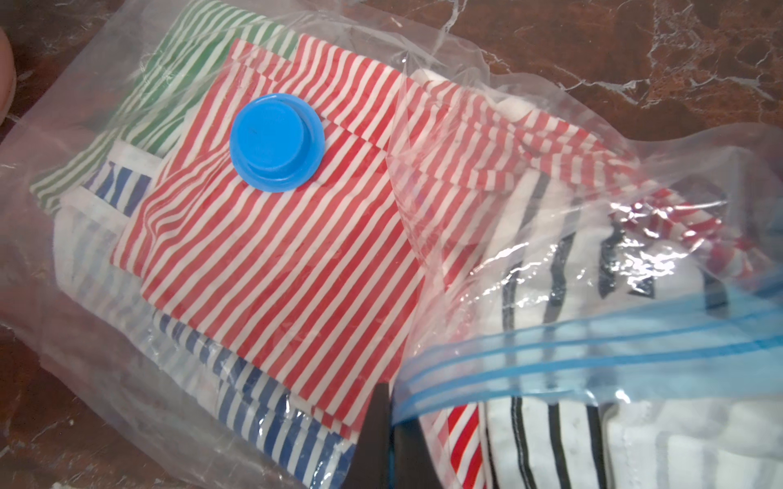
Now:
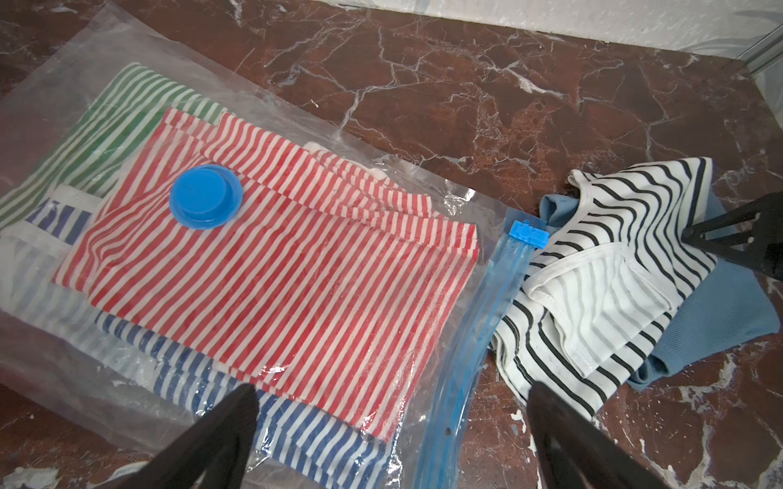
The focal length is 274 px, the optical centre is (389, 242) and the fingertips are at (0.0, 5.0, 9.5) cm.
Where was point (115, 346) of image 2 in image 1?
[175, 352]
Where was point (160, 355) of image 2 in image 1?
[225, 371]
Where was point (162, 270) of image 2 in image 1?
[227, 253]
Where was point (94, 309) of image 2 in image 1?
[149, 303]
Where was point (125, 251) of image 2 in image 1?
[183, 226]
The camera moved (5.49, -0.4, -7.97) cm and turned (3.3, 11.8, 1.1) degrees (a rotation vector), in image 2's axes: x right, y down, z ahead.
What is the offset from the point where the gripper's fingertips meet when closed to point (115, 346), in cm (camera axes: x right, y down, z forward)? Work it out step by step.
Match in image 1: (175, 352)
Lens distortion: small
Corrected for the turn = (175, 352) rotated by (-3.3, -11.8, -1.1) degrees = (59, 404)
Parallax in y = 404 - 346 = 58 px
Pixels from centre = 404 - 242 = 162 px
Depth = (focal length * move down - pixels from centre * move ahead) / parallax = (274 * (-0.4) - 162 * (-7.97)) / 58 = (-109.6 - (-1291.14)) / 58 = 1181.54 / 58 = 20.4 cm
Right of the camera ~ -20.5 cm
Down from the camera ~ 7.3 cm
Offset = (right, down, depth) - fingertips = (-20.5, 7.3, 20.4) - (0.0, 5.0, 9.5) = (-20.5, 2.3, 10.9) cm
Between the fingers? no
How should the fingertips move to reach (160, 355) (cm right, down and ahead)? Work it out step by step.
Match in image 1: (225, 371)
Lens distortion: small
Corrected for the turn = (225, 371) rotated by (-3.3, -11.8, -1.1) degrees = (132, 420)
Parallax in y = 420 - 355 = 65 px
Pixels from centre = 420 - 242 = 178 px
Depth = (focal length * move down - pixels from centre * move ahead) / parallax = (274 * (-0.4) - 178 * (-7.97)) / 65 = (-109.6 - (-1418.66)) / 65 = 1309.06 / 65 = 20.1 cm
Right of the camera ~ -16.8 cm
Down from the camera ~ 7.8 cm
Offset = (right, down, depth) - fingertips = (-16.8, 7.8, 20.1) - (0.0, 5.0, 9.5) = (-16.8, 2.8, 10.6) cm
Between the fingers? no
